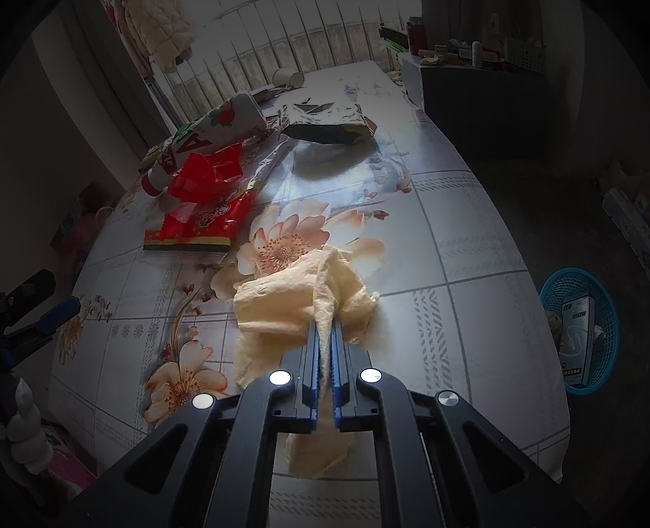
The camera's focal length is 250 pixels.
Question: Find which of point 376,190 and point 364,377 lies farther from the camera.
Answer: point 376,190

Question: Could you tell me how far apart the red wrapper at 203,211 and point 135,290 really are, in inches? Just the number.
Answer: 4.4

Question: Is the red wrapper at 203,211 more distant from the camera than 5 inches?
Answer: yes

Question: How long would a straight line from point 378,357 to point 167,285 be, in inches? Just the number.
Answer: 7.2

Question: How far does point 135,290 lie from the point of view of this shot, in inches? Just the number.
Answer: 7.8

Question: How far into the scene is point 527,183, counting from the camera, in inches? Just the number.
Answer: 27.4

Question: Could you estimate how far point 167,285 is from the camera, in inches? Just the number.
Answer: 7.4

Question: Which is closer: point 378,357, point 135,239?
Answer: point 378,357

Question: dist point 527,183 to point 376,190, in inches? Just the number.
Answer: 38.1

